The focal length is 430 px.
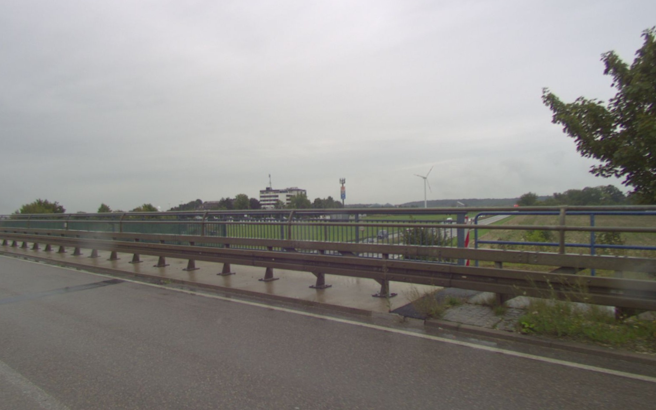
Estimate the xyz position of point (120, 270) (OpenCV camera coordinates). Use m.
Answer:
(-5.23, 1.61, 10.58)

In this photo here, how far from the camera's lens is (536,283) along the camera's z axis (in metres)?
5.46

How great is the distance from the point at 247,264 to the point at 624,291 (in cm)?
604

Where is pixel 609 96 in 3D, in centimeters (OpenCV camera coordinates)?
(721, -270, 1175)

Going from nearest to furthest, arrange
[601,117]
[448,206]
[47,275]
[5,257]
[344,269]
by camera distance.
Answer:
1. [448,206]
2. [344,269]
3. [47,275]
4. [601,117]
5. [5,257]

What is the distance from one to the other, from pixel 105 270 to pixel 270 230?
4.47 meters

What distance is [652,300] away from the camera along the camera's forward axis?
4.78 metres

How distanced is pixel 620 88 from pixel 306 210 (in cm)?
932

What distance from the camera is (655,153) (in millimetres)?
10824

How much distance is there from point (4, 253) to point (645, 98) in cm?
2132

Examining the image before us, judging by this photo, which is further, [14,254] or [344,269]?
[14,254]

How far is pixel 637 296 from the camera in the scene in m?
4.88

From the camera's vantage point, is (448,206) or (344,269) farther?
(344,269)

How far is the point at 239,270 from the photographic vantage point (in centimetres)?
975

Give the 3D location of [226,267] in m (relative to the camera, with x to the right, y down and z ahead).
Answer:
(-2.51, 1.48, 10.46)

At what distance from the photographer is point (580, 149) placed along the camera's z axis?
40.6 ft

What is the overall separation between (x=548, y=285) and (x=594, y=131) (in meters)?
8.42

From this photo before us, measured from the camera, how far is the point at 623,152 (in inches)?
434

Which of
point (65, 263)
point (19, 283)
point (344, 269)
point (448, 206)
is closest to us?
point (448, 206)

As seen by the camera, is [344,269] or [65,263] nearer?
[344,269]

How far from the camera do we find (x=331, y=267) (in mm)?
7294

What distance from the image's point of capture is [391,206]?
23.6 ft

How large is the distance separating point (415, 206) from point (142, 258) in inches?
360
